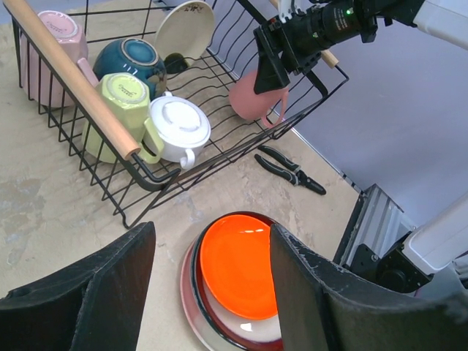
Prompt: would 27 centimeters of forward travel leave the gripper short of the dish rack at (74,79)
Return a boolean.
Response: false

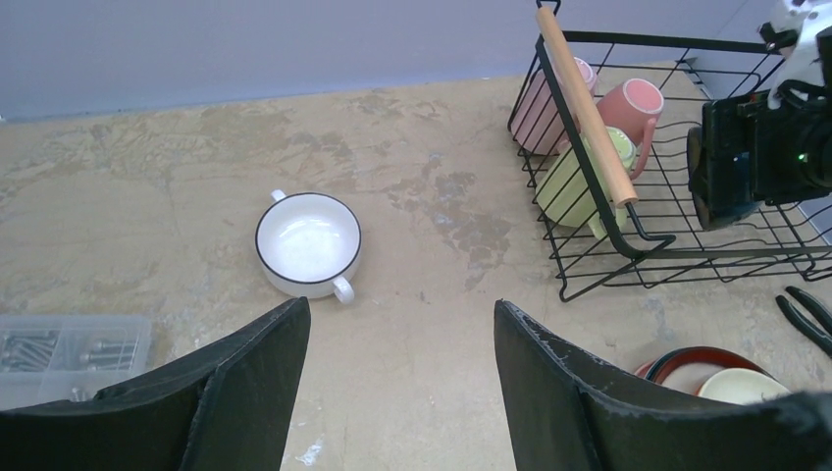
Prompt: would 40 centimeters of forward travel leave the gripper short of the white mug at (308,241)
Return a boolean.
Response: false

